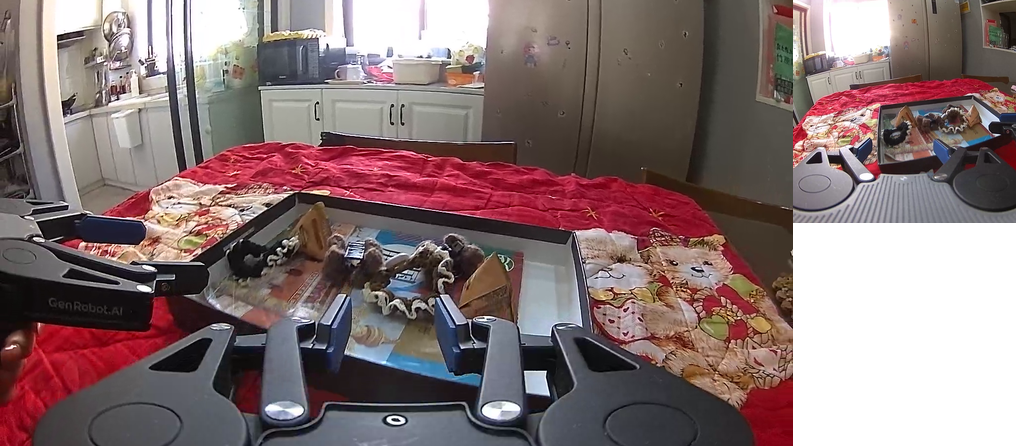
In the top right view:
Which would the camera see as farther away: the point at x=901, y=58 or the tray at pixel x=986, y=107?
The point at x=901, y=58

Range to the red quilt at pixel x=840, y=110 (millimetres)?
About 439 millimetres

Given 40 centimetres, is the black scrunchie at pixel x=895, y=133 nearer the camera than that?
Yes

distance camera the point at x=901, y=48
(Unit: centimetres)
About 129.9 centimetres

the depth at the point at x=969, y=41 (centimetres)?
About 127.6 centimetres

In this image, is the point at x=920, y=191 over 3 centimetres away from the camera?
Yes

